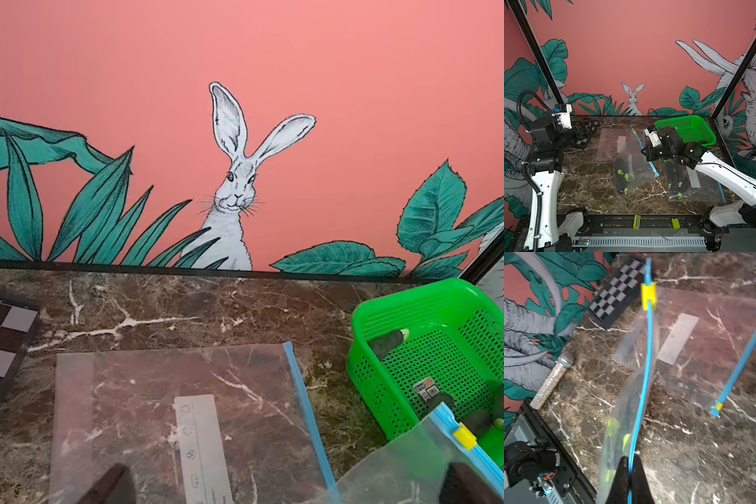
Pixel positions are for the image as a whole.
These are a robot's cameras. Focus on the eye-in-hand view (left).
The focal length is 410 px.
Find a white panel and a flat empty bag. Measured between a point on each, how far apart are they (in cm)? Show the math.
White panel: pixel (203, 459), depth ≈ 48.5 cm
Flat empty bag: pixel (129, 404), depth ≈ 49.3 cm
Difference across the image ≈ 10.8 cm
Depth difference = 49.3 - 48.5 = 0.8 cm
Total distance = √(difference across the image² + depth difference²) = √(10.8² + 0.8²) = 10.8 cm
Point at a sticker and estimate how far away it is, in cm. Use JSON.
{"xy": [427, 390], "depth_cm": 70.2}
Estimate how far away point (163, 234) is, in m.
0.653
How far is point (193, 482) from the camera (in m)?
0.462
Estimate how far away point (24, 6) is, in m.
0.409
